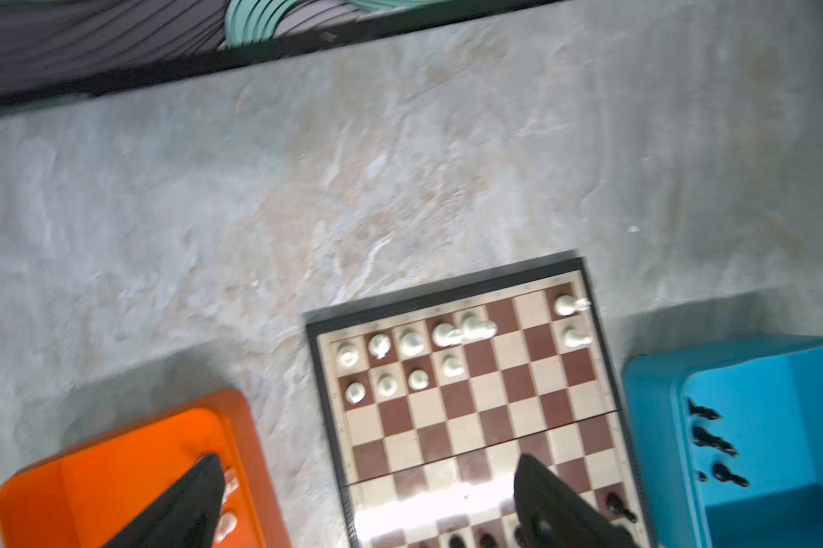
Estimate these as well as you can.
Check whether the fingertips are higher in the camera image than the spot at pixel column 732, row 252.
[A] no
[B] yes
A

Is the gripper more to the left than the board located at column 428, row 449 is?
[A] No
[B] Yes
B

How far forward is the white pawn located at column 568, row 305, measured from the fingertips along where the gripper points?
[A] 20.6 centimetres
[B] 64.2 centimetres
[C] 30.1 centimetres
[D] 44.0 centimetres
A

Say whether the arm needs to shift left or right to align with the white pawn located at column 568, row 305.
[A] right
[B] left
A

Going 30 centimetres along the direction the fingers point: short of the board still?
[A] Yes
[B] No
B

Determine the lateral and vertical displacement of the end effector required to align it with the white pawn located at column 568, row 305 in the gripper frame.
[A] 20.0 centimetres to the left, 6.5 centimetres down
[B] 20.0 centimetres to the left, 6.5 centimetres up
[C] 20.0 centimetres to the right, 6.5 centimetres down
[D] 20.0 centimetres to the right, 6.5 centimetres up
C

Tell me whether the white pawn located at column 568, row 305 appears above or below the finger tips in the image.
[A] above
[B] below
A

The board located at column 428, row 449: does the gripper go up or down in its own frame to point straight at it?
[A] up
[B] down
B

